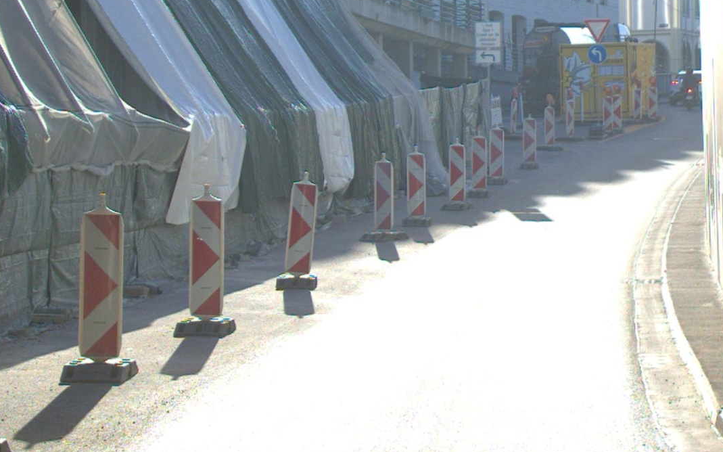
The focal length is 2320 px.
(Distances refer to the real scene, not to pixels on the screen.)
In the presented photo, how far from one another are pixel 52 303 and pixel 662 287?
8.22 m

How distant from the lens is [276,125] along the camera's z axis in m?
32.1

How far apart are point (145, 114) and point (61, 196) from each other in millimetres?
3452

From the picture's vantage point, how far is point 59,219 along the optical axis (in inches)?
848

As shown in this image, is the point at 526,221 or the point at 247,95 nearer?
the point at 247,95

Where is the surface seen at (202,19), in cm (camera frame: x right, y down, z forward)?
(-217, -280, 3168)

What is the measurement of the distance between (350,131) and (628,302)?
14571 millimetres

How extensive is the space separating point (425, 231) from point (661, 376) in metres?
19.7

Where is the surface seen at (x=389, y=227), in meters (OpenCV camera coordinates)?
(0.45, 0.03, 37.74)

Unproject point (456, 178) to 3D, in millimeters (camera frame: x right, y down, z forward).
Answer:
(1911, -959, 46845)

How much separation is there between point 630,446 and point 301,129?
21460 mm

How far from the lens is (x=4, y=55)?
20756mm

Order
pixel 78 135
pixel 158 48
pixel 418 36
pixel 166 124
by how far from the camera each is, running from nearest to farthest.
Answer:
pixel 78 135 → pixel 166 124 → pixel 158 48 → pixel 418 36

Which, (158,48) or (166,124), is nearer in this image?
(166,124)

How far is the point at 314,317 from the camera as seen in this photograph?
22.4m

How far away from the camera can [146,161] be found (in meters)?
24.8

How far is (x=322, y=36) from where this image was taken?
42071 millimetres

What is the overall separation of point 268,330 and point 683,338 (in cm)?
368

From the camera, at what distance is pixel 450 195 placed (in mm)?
45866

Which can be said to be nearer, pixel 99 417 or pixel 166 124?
pixel 99 417

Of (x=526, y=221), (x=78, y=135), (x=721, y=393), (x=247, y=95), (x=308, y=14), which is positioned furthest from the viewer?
(x=308, y=14)

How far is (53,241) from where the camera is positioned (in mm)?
21233

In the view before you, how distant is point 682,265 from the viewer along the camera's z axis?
29.9 metres
